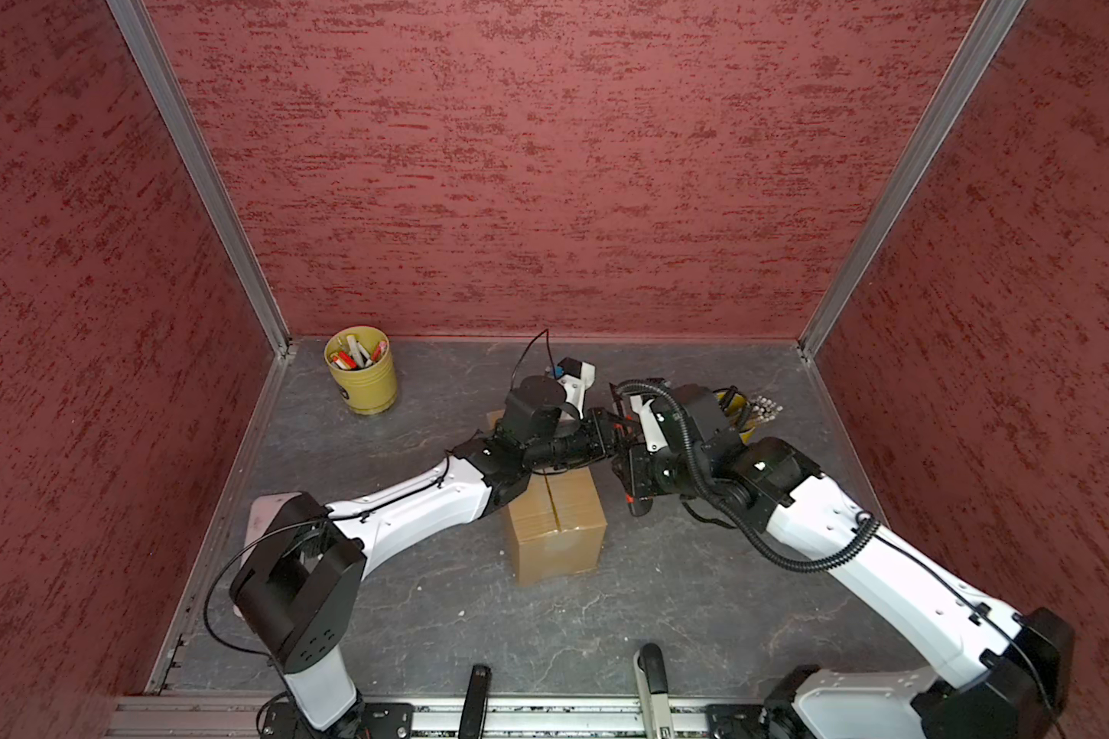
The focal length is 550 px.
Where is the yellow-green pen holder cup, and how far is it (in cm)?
(369, 385), 100.2 cm
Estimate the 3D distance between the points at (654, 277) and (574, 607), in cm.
65.5
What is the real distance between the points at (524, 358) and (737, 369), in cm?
72.1
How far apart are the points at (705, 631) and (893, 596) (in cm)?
45.2
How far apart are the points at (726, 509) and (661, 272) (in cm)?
69.7
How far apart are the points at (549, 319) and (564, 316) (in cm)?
3.4
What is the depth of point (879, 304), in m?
1.046
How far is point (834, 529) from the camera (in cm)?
48.4
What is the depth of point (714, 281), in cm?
114.1
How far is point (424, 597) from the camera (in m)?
0.880
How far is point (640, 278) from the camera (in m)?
1.126
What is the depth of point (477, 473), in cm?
61.5
